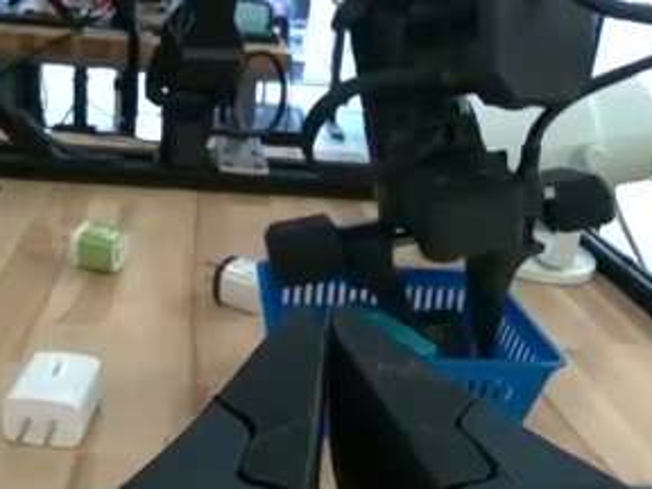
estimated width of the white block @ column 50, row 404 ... 4 cm
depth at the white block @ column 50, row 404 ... 36 cm
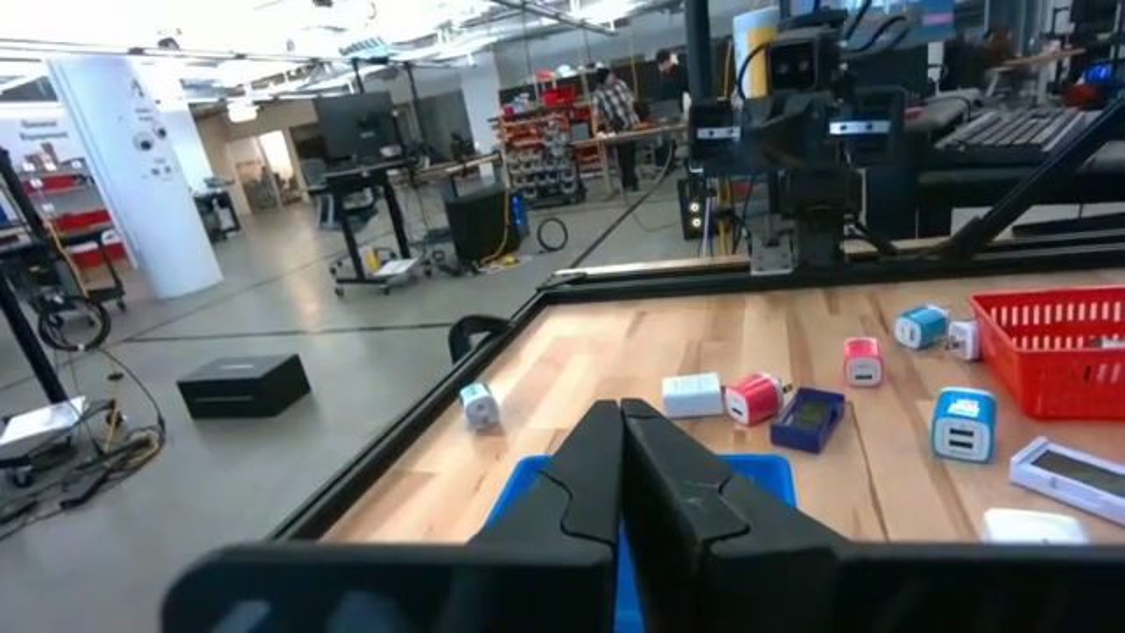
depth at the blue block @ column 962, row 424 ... 35 cm
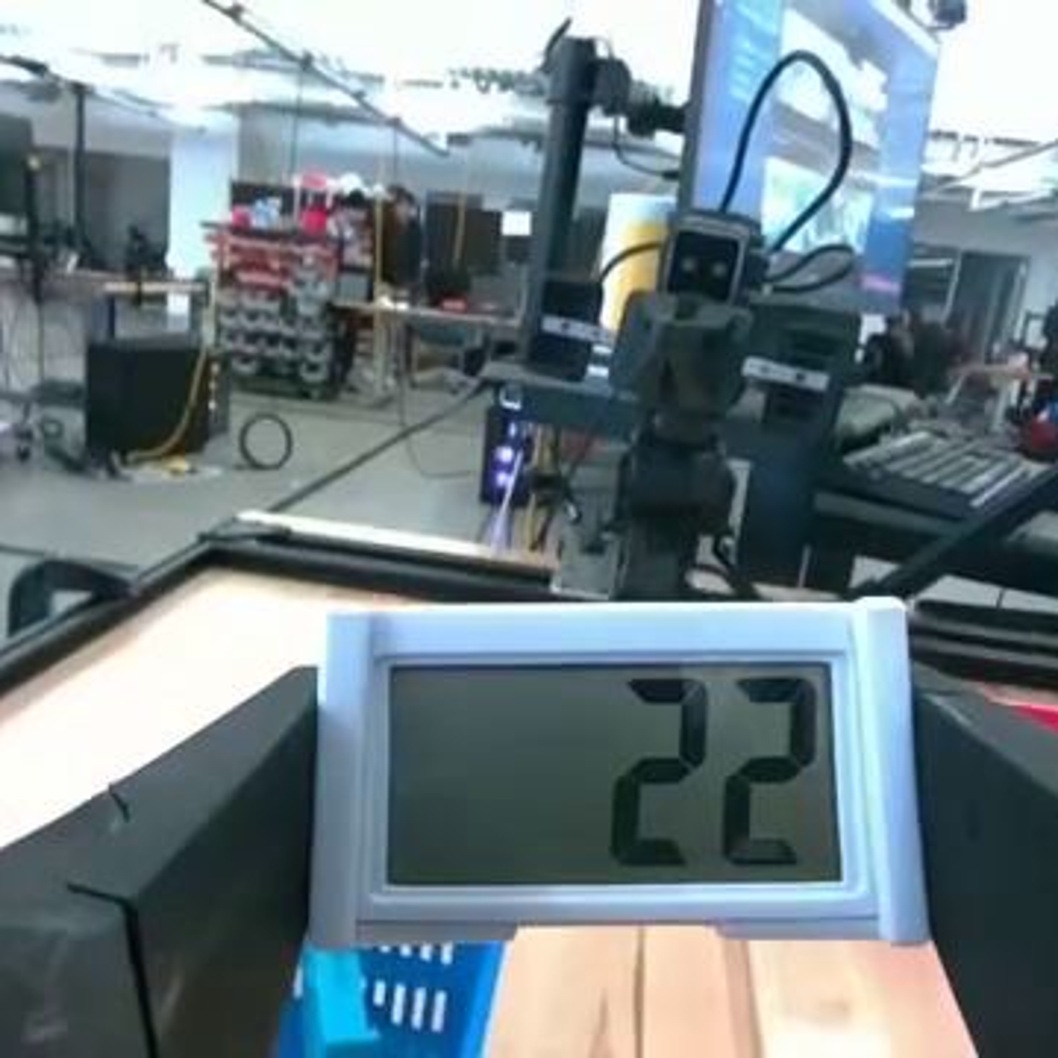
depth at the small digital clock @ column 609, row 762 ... 9 cm
